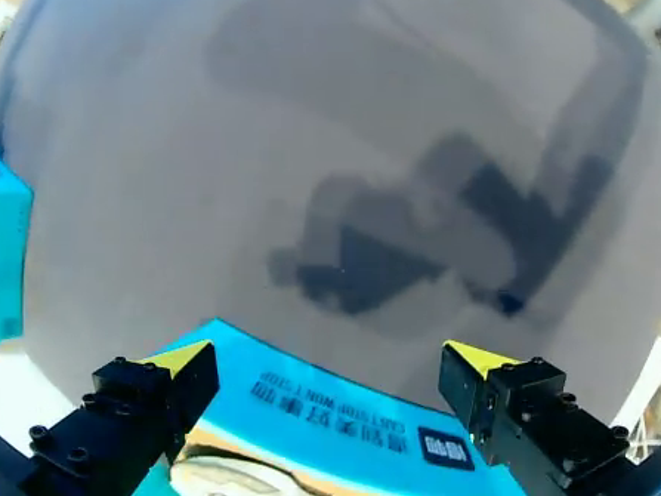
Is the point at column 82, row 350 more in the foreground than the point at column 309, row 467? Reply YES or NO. NO.
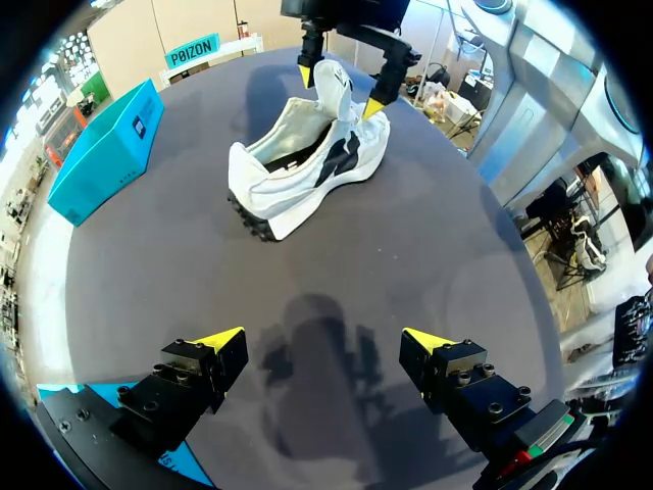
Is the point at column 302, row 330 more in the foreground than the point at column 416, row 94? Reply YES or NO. YES.
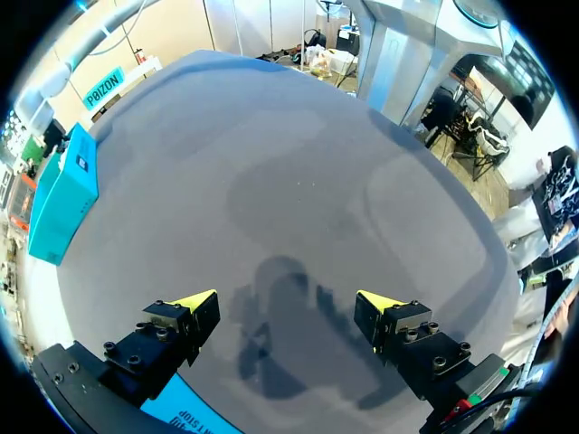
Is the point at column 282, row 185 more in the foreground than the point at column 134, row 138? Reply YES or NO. YES.
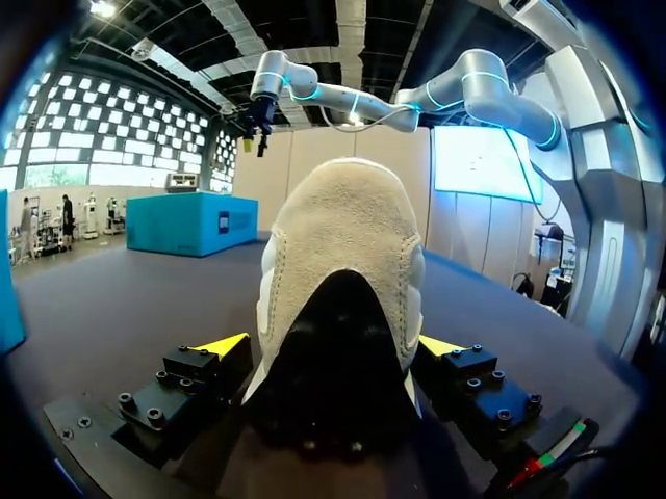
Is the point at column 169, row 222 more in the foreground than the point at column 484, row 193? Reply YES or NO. YES.
